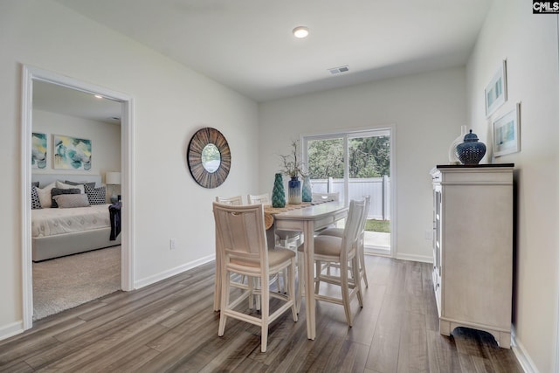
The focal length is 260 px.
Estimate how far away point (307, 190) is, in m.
3.03
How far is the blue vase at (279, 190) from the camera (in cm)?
250.2
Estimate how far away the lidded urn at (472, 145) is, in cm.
201.2
